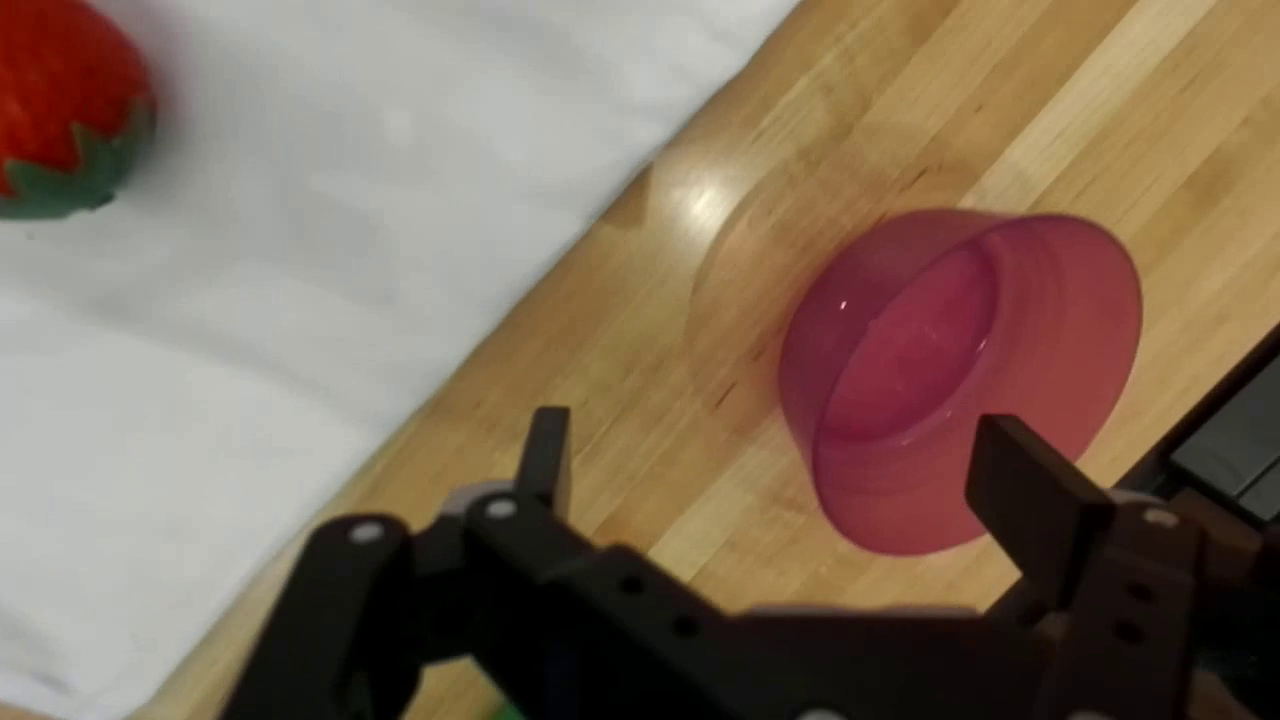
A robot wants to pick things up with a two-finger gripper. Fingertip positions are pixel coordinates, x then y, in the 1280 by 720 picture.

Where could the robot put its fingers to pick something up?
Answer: [[728, 355], [843, 407]]

